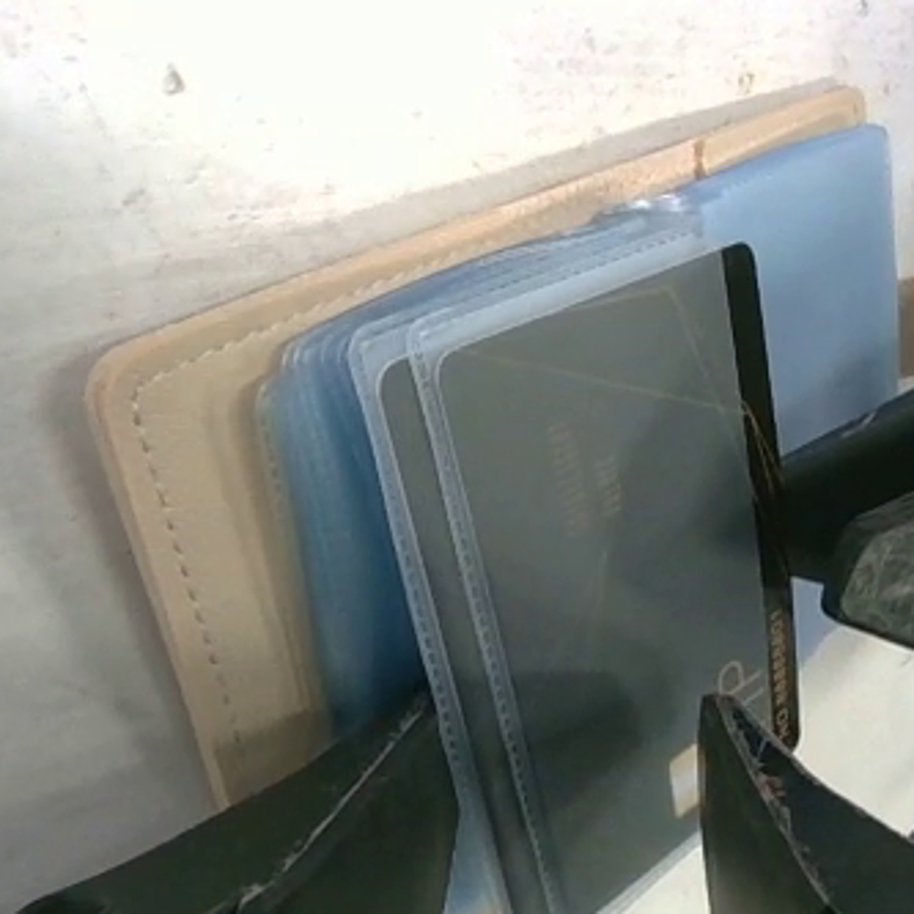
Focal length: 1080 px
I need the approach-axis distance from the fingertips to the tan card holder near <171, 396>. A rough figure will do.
10mm
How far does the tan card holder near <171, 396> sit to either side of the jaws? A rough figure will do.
44mm to the left
